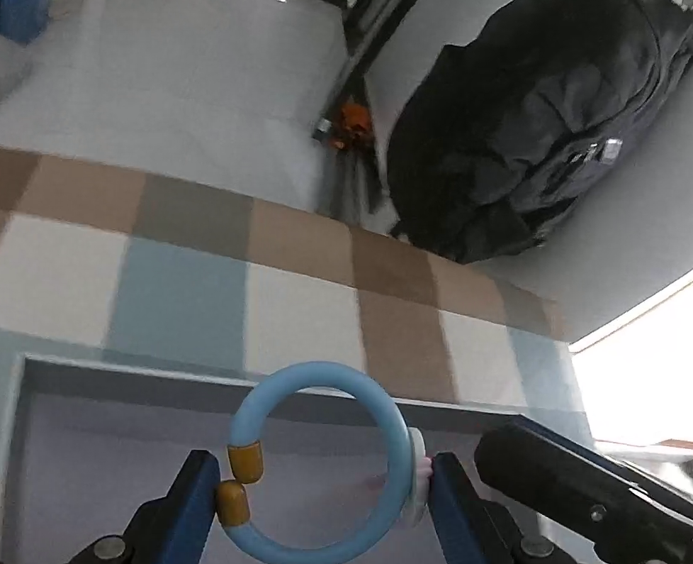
Operator: Distance to the point at column 628, row 196 exceeds distance to the point at column 230, row 563 by how much? Write numbers in words.
Robot: Twenty-eight centimetres.
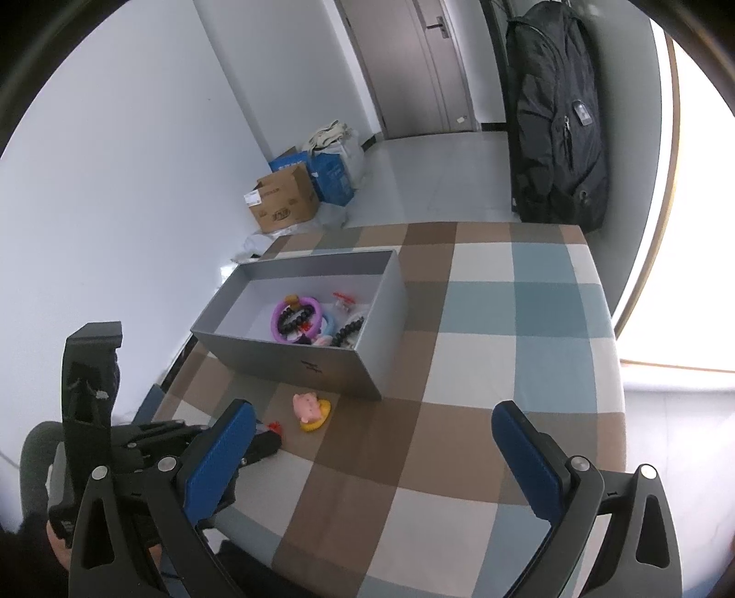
Operator: Distance to the point at column 335, row 225 exceeds distance to the point at column 543, row 164 by how much? Write numbers in words.
Robot: Eighty-six centimetres.
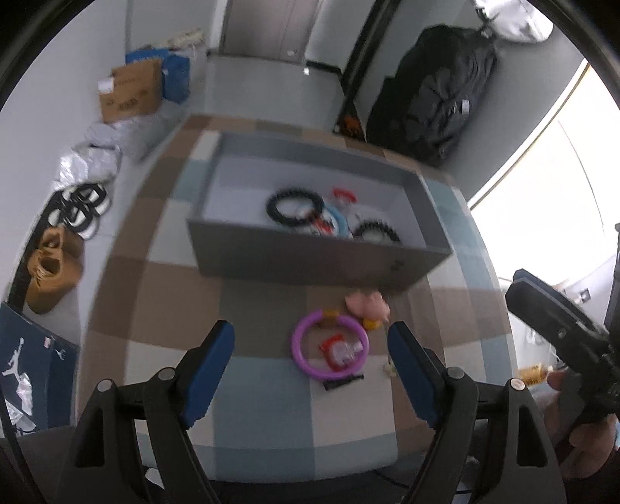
Operator: Distance to the point at column 502, row 164 exceeds distance to the point at column 324, row 213 by how much? Write numbers in words.
Robot: Twelve centimetres.
